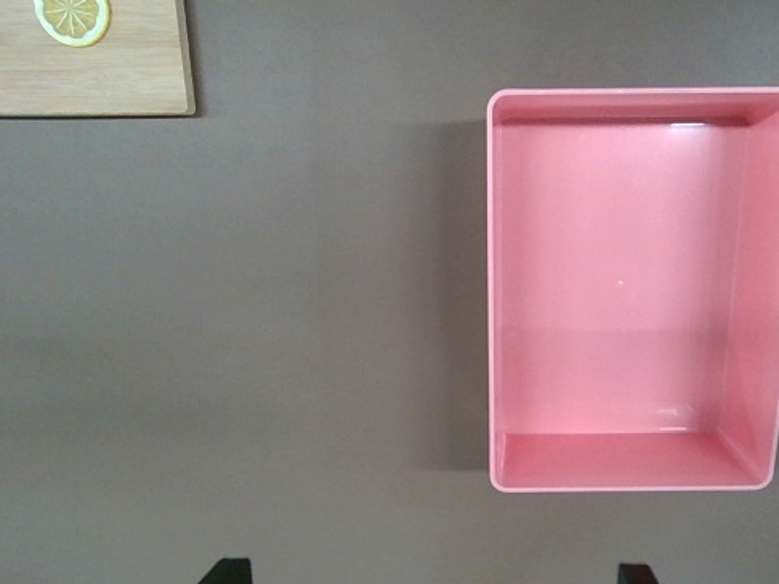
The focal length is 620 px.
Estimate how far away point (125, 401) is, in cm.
61.6
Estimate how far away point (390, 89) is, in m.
0.53
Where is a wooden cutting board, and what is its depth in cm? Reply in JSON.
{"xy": [20, 74], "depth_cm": 52.6}
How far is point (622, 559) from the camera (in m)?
0.66
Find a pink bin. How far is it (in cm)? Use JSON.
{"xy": [646, 209], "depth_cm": 55.8}
